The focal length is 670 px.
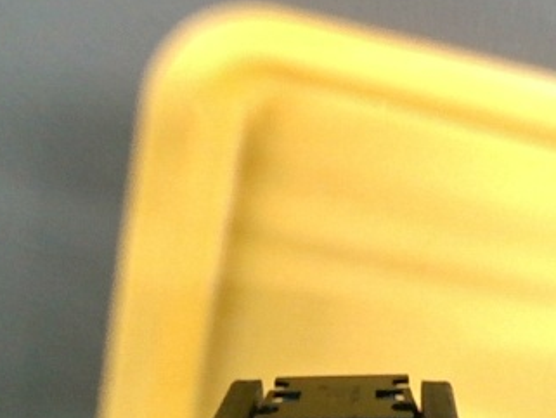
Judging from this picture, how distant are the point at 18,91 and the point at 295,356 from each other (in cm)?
14.5

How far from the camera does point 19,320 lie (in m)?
0.290

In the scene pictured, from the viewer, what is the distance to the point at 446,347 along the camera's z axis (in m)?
0.250

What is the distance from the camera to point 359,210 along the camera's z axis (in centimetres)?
24.4

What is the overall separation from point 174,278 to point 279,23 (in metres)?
0.095

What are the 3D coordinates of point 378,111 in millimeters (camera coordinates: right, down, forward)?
(35, -34, 232)

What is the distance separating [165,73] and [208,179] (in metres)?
0.039

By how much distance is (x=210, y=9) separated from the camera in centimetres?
23.7

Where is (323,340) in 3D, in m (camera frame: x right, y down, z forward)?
(0.018, 0.051, 0.261)

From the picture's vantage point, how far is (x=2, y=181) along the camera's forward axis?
0.274 m

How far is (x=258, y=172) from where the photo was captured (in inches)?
9.78

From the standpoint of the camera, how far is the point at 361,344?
258 mm

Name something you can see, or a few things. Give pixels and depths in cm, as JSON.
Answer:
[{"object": "yellow tray", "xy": [539, 276], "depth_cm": 23.5}]

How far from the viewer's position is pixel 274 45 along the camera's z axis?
8.25 inches

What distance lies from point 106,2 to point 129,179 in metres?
0.064

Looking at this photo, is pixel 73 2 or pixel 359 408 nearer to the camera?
pixel 359 408

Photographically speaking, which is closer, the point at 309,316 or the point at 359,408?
the point at 359,408

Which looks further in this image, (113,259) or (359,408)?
(113,259)
